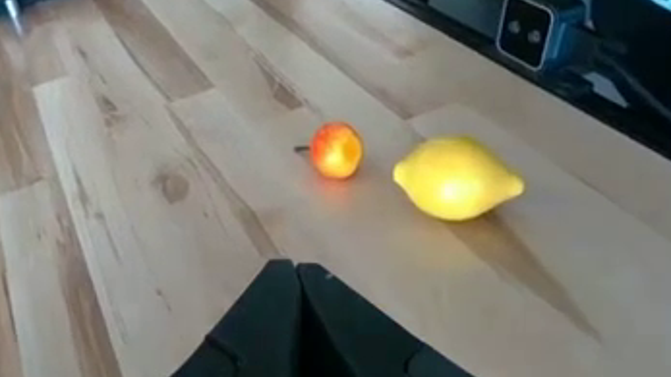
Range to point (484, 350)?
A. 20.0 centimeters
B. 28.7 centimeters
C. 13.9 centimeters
B
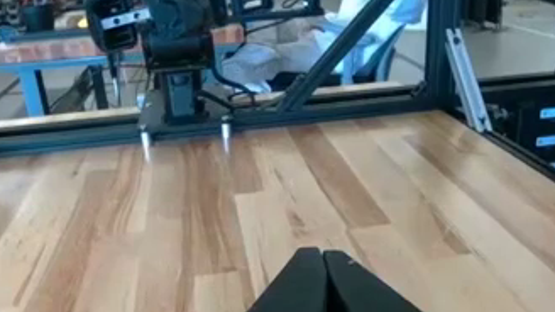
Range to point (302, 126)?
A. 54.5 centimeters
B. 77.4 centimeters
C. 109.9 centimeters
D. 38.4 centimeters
B
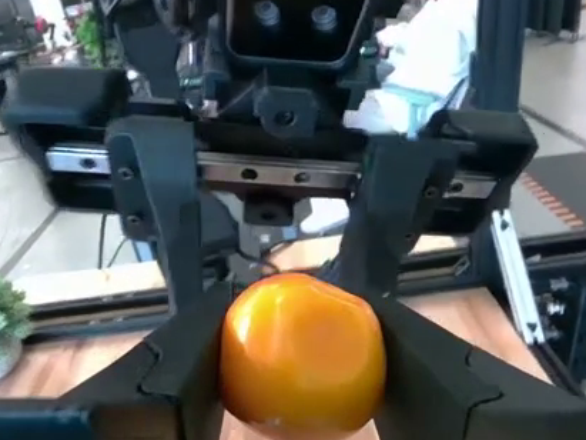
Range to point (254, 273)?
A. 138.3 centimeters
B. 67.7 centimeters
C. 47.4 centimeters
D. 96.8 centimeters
B
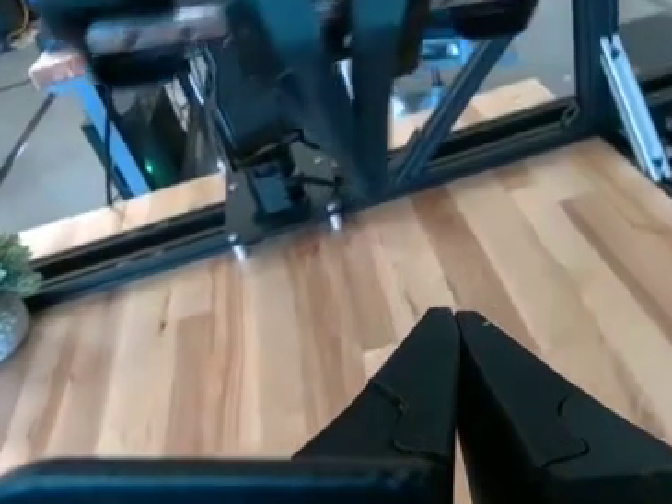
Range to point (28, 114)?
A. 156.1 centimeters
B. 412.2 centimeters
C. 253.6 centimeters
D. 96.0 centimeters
B
